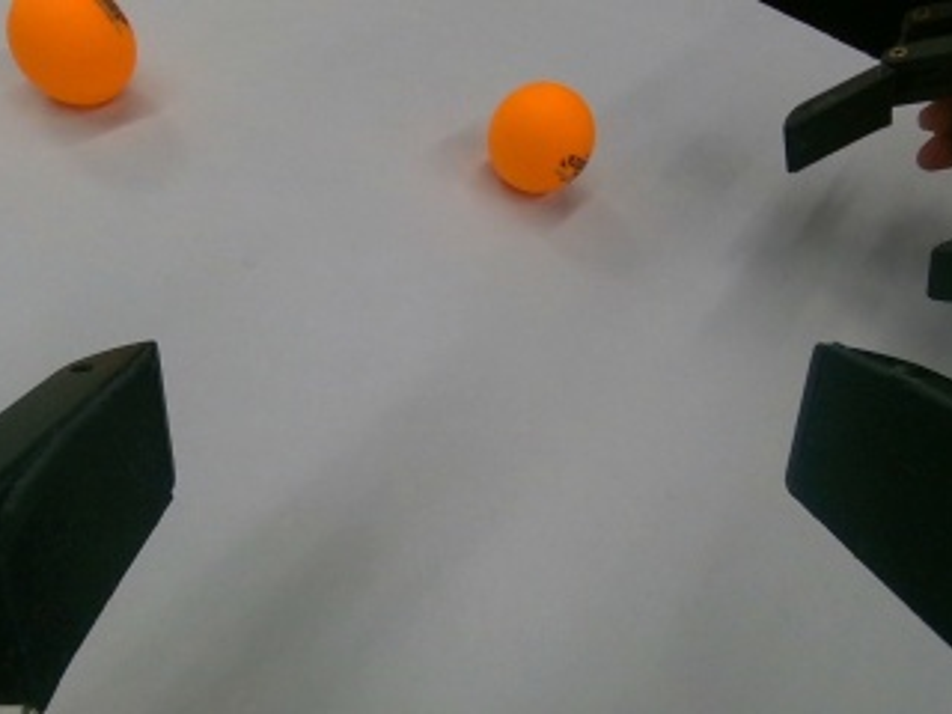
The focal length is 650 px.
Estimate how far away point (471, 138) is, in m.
0.272
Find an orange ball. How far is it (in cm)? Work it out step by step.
Pixel: (69, 37)
Edge pixels: (13, 53), (135, 53)
Size in the image = 135 - 13 = 122 px
Actual size: about 3.8 cm
Depth = focal length * actual size / size in the image = 650 * 3.8 / 122 = 20.2 cm
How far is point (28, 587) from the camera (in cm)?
6.2
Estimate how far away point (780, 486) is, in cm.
19.7
